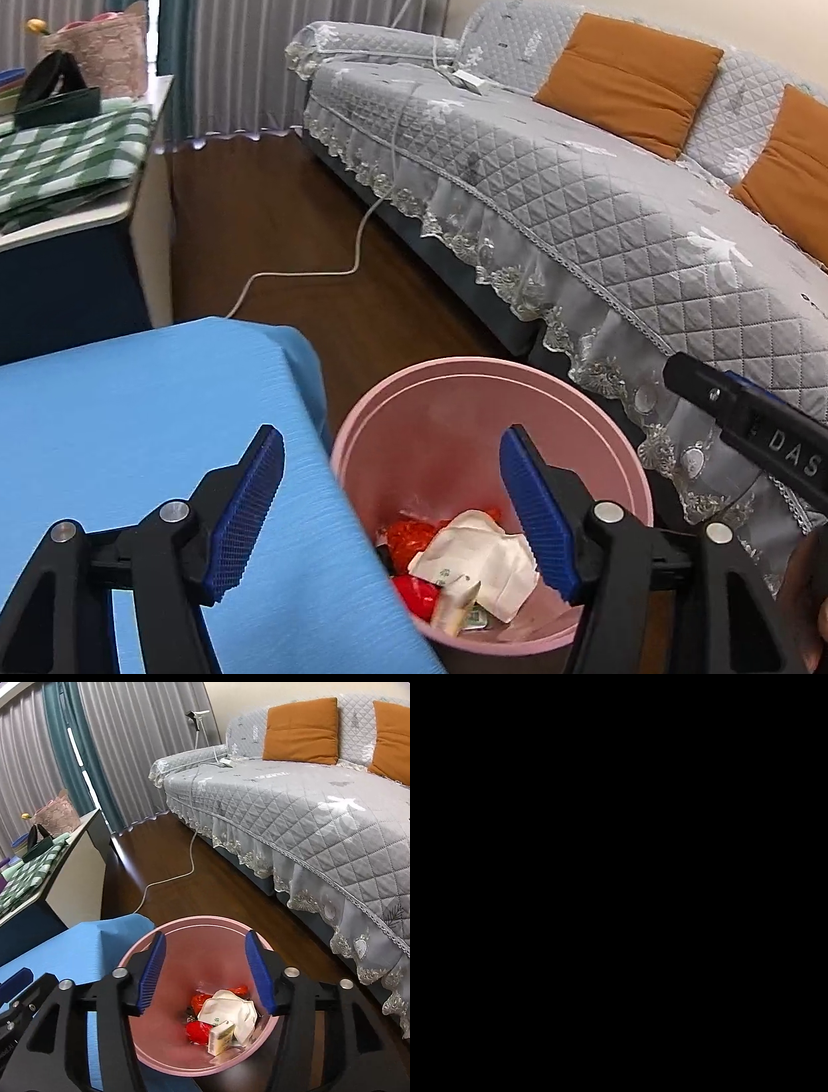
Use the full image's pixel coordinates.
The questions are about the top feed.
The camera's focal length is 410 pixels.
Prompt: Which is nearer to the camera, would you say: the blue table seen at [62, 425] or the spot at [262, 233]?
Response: the blue table seen at [62, 425]

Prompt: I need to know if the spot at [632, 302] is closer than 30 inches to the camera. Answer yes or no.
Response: yes

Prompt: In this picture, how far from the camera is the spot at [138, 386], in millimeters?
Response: 227 millimeters

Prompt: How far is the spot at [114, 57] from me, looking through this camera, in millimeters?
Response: 451 millimeters

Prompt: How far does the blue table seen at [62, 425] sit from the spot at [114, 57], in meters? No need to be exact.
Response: 0.69 meters

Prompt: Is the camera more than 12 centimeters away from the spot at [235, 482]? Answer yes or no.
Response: no

